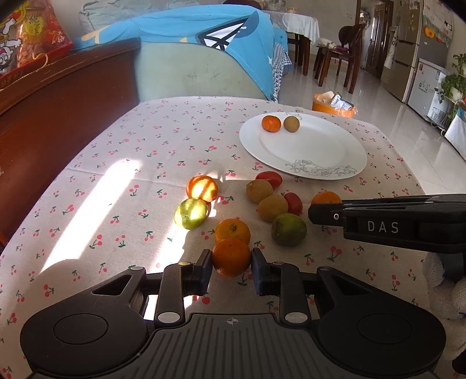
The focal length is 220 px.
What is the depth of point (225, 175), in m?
0.269
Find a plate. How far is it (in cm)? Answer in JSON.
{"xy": [321, 150], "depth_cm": 31.5}
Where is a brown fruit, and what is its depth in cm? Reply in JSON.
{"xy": [259, 188], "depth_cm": 22.7}
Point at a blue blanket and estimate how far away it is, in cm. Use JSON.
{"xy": [241, 31], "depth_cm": 33.8}
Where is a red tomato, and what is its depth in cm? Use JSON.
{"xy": [274, 178], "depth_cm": 24.8}
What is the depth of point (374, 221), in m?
0.104
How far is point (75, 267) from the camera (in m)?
0.166
